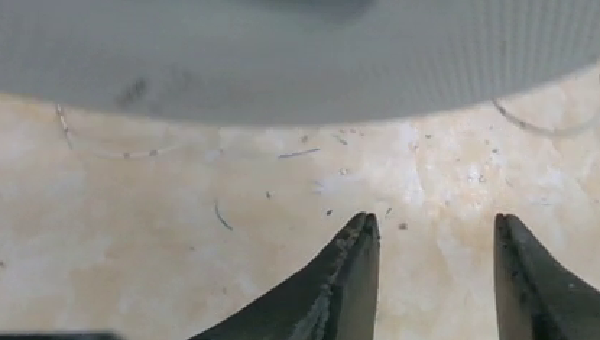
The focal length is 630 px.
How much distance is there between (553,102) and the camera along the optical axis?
0.385 meters

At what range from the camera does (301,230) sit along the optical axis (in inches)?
14.22

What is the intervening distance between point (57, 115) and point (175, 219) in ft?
0.289

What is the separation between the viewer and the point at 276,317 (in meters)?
0.091

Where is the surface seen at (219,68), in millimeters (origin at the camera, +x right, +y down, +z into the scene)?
(-20, -26, 167)

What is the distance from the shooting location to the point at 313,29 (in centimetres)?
14.8

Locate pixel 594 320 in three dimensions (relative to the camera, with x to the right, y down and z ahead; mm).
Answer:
(41, 21, 82)

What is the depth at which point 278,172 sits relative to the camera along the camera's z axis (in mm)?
371

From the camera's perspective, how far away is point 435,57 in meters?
0.155

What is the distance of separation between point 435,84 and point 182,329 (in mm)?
229

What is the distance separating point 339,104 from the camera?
0.183m

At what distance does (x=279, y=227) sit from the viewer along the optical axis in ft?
1.186

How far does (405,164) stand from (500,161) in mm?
61

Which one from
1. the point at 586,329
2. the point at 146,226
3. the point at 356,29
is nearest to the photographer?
the point at 586,329

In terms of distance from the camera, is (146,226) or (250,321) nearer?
(250,321)

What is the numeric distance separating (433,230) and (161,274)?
0.492 feet

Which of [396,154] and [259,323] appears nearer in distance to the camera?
[259,323]

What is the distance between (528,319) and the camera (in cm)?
9.8

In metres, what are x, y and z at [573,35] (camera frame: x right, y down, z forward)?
(0.065, -0.032, 0.140)

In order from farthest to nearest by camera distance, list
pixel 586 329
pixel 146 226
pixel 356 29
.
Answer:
pixel 146 226 > pixel 356 29 > pixel 586 329

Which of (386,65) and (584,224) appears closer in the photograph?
(386,65)

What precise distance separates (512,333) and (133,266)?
10.54 inches

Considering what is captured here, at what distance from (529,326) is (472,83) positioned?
88mm
